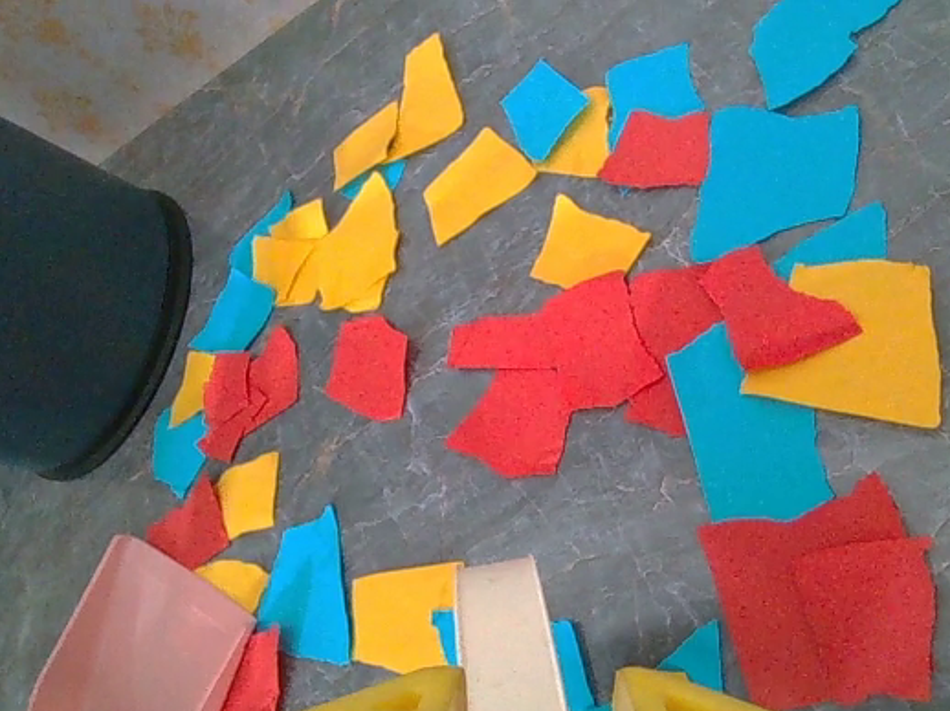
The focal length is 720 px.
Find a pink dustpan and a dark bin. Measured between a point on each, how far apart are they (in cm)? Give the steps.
Pink dustpan: at (138, 675), depth ~ 41.5 cm
Dark bin: at (68, 259), depth ~ 43.1 cm
Difference across the image ~ 25.3 cm
Depth difference = 43.1 - 41.5 = 1.6 cm
Total distance = sqrt(difference across the image**2 + depth difference**2) = sqrt(25.3**2 + 1.6**2) = 25.4 cm
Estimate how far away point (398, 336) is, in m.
0.364
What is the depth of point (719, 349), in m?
0.272
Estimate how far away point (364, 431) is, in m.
0.367
